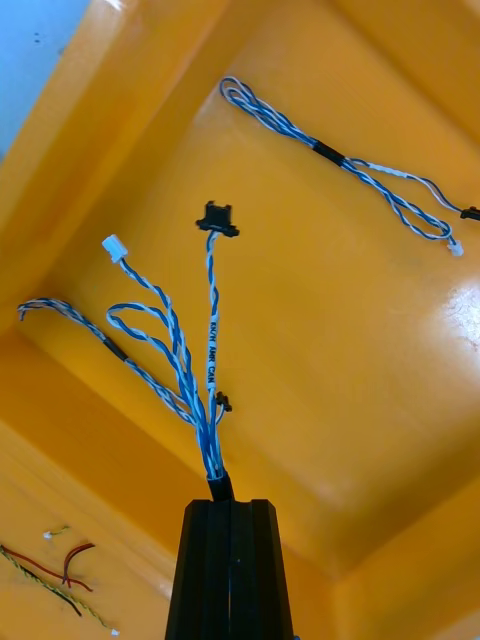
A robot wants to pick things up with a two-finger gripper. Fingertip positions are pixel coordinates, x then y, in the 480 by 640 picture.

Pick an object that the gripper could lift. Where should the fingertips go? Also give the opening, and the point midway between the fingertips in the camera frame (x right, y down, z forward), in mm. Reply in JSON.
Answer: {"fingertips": [[215, 249], [231, 185]], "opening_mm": 37, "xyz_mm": [-5, -58, 225]}

